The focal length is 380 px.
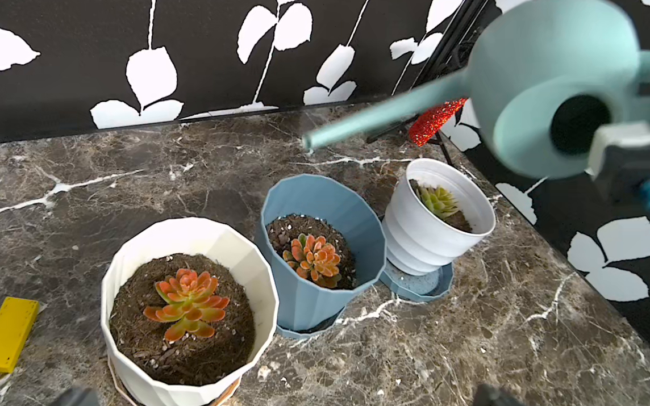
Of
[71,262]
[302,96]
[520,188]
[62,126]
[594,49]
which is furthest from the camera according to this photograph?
[520,188]

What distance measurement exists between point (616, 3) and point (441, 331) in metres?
0.605

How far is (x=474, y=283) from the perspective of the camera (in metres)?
0.621

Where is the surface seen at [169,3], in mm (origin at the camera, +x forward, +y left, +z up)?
(468, 203, 244)

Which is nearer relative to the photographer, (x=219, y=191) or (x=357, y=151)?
(x=219, y=191)

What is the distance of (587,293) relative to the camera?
0.717 m

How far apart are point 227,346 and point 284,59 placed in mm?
489

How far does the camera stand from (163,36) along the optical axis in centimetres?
49.7

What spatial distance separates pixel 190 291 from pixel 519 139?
0.300 meters

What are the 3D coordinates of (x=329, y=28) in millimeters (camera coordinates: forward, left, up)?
(669, -5, 290)

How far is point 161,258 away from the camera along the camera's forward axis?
34.5 centimetres

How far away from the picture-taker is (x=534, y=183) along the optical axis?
2.790 feet

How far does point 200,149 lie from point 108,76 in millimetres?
154

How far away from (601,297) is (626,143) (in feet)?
2.059

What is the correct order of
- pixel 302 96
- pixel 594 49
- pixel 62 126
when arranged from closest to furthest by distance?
pixel 594 49
pixel 62 126
pixel 302 96

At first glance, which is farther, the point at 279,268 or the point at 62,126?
the point at 62,126

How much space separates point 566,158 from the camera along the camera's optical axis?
33.7cm

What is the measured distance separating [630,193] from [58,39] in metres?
0.562

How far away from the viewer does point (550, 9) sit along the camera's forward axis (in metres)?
0.351

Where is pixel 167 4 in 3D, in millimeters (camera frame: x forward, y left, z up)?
(468, 206, 242)

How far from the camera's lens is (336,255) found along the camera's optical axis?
0.421 metres

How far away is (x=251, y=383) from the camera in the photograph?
39.5 cm

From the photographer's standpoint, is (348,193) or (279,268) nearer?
(279,268)
